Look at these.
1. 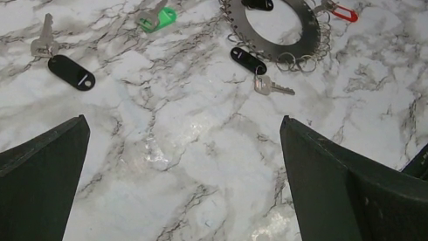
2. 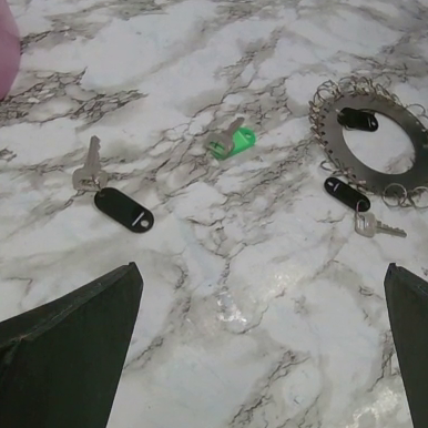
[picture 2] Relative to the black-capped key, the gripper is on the right.
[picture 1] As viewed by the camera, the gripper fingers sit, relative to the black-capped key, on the right.
